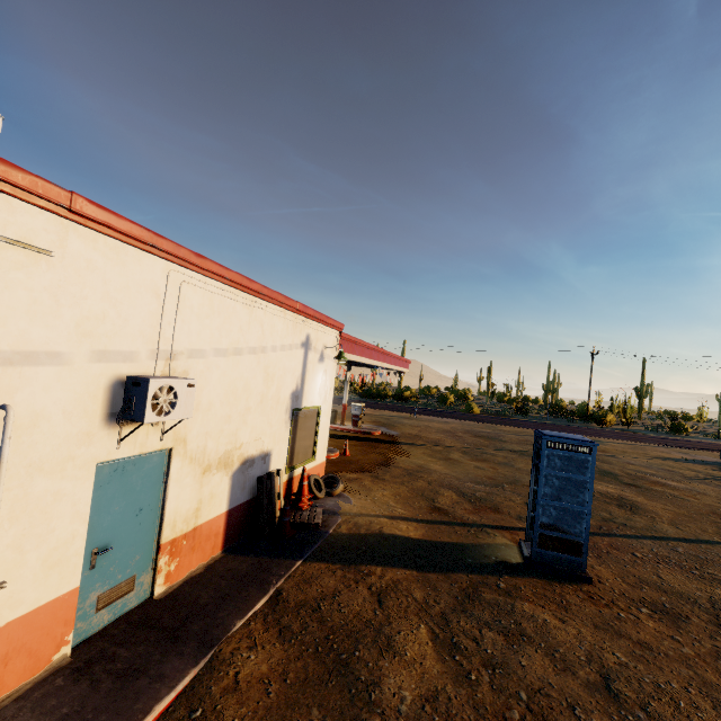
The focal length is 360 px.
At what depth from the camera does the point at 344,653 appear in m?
4.62

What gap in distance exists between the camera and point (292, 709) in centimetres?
383

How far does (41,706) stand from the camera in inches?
138

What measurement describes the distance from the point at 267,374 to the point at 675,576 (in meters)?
9.60

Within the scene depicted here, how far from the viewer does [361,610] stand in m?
5.48

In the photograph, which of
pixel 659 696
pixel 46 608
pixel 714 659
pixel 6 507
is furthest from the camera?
pixel 714 659

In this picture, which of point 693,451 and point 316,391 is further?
point 693,451

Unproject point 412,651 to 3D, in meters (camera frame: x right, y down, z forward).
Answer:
(0.69, 3.85, 4.77)

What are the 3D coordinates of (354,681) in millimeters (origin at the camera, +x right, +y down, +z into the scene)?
(-73, 3768, 4238)

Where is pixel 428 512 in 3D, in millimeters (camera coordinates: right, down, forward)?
(1877, 4174, 9930)

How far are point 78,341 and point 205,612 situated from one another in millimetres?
4015

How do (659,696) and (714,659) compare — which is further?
(714,659)

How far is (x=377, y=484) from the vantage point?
11.7m

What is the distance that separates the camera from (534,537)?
7352 millimetres

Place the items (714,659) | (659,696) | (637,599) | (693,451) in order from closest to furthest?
(659,696)
(714,659)
(637,599)
(693,451)

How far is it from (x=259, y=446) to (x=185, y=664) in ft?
12.3

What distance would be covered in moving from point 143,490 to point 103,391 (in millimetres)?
1618

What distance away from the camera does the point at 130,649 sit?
14.1 ft

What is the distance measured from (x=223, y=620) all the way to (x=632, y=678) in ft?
17.9

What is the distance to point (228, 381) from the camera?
634 cm

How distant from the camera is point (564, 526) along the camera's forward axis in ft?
23.7

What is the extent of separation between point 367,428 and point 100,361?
19.2 metres
